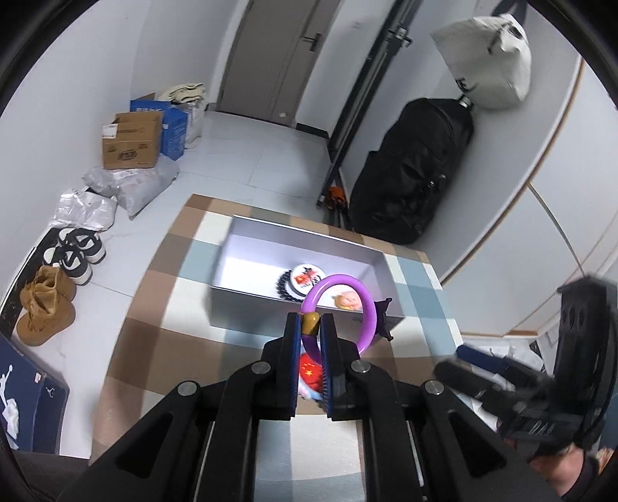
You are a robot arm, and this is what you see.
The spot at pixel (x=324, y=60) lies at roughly 1.62 m from the camera.
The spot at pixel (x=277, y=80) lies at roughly 1.77 m from the camera.
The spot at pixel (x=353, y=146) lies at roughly 1.32 m from the camera.
